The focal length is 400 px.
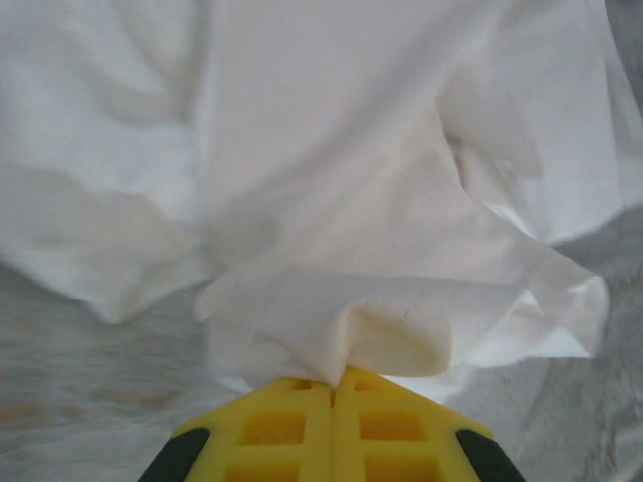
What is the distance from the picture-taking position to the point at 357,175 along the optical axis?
181 millimetres

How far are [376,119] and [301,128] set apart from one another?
0.04 meters

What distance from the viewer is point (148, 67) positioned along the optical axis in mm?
183

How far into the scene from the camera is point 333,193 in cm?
17.7

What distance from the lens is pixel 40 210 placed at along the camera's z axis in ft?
0.56

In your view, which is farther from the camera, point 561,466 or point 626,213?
point 626,213

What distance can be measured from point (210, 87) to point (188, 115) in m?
0.02

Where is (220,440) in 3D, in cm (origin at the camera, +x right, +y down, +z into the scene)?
(-1.6, 3.1, 6.1)

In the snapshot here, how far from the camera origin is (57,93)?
0.17 meters

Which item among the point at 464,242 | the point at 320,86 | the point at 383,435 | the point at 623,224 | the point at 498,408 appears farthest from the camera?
the point at 623,224

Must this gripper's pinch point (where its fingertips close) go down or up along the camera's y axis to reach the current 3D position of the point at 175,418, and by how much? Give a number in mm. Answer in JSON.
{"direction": "down", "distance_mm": 45}

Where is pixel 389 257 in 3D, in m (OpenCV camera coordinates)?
(0.027, 0.007, 0.172)

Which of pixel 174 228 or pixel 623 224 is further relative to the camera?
pixel 623 224

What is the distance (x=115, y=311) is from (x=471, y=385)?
190 millimetres

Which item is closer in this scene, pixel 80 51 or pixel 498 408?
pixel 80 51

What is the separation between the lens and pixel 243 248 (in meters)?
0.18

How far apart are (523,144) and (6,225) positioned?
0.791 feet

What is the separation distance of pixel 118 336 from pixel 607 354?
0.29m

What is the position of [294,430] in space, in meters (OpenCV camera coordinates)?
(-0.006, 0.034, 0.071)

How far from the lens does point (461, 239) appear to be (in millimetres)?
172

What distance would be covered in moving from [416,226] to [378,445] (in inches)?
5.03

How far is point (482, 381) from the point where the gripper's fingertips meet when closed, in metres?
0.17

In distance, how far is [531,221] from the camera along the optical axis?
19.9 cm

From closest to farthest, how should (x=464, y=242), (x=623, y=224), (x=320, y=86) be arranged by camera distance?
(x=464, y=242), (x=320, y=86), (x=623, y=224)

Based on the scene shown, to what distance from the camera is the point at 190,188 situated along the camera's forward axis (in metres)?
0.18

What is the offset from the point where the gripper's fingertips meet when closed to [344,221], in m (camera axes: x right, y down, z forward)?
(0.007, -0.044, 0.084)

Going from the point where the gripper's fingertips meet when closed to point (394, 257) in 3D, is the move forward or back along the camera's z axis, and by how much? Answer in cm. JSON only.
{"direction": "forward", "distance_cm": 7.9}
